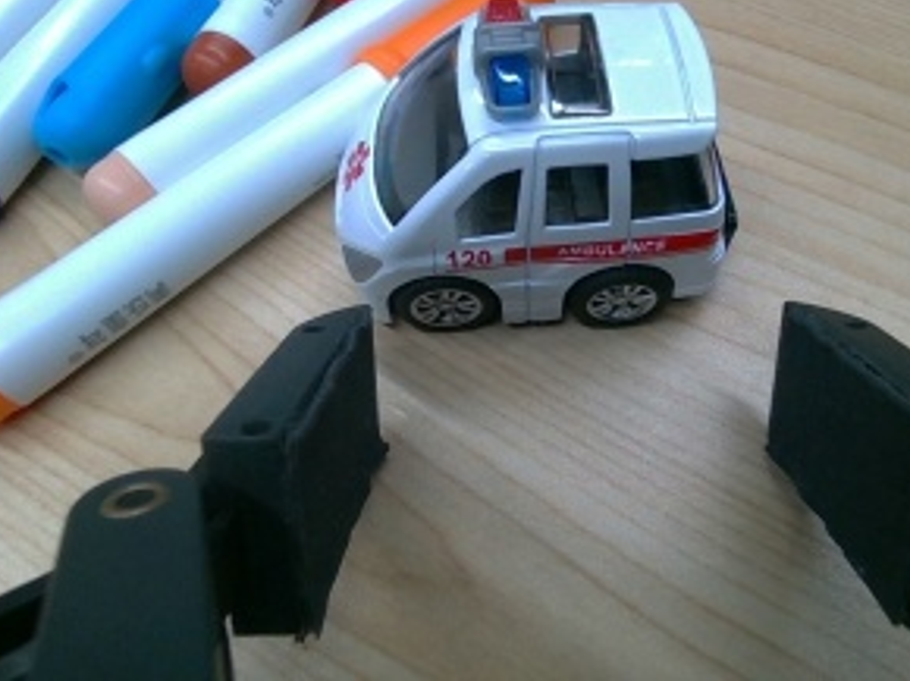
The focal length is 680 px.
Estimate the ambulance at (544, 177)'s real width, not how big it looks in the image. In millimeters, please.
Something like 58 mm.
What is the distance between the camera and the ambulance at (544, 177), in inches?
The camera is 3.7 in from the ambulance at (544, 177).
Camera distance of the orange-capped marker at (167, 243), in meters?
Estimated at 0.117 m.
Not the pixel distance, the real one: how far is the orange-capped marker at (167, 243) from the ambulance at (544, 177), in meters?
I'd say 0.069 m.
